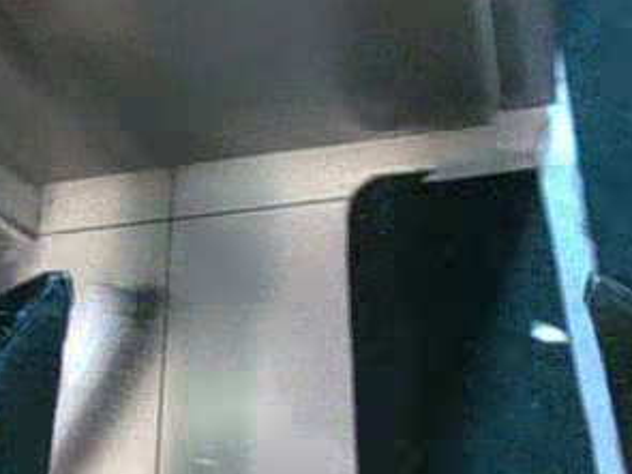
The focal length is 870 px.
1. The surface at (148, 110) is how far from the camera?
around 761 mm
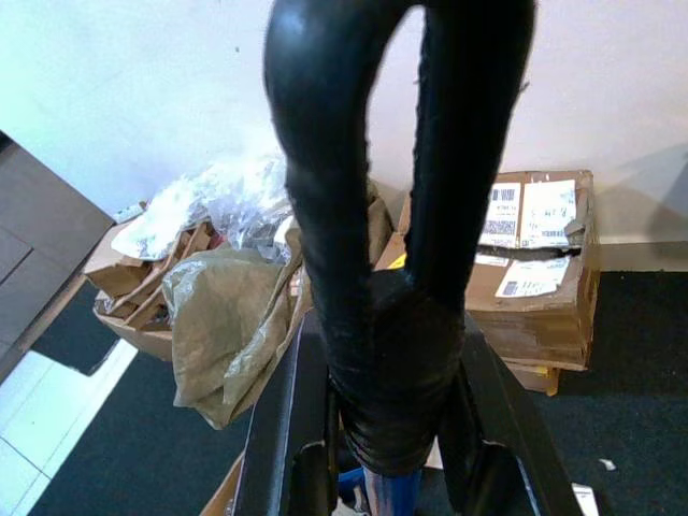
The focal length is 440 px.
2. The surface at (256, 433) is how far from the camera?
around 66 mm
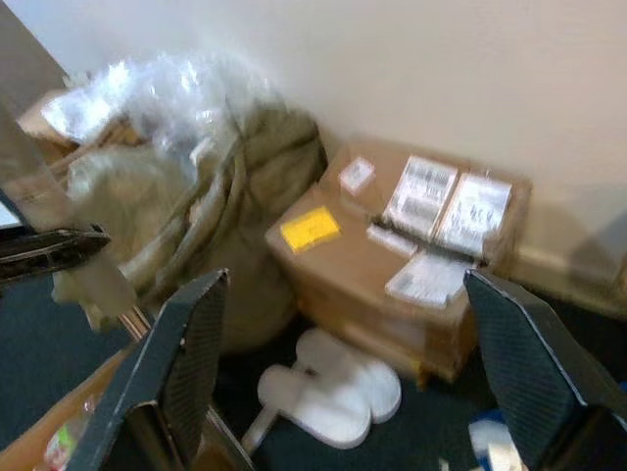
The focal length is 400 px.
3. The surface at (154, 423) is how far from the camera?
around 66 mm
